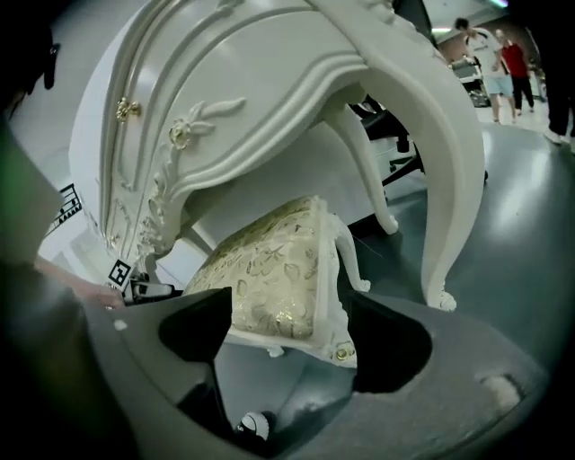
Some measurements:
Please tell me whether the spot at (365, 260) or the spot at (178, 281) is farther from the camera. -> The spot at (178, 281).
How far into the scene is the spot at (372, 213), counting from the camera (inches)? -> 22.6 in.
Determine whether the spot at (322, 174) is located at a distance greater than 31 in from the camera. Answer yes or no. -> No.
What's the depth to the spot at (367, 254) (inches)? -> 21.5 in.
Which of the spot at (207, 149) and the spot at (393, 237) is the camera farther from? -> The spot at (393, 237).
